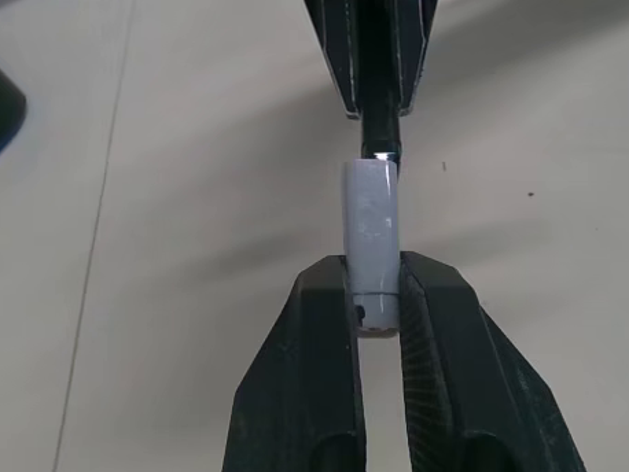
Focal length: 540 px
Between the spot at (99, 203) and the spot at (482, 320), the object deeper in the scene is the spot at (99, 203).
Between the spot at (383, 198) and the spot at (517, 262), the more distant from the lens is the spot at (517, 262).
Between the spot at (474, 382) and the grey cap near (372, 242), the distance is 1.4 inches.
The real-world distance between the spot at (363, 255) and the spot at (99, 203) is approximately 9.4 inches.
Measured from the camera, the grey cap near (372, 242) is 3.7 inches away.
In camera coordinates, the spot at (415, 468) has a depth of 3.0 inches.
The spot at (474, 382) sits 2.5 inches from the camera.
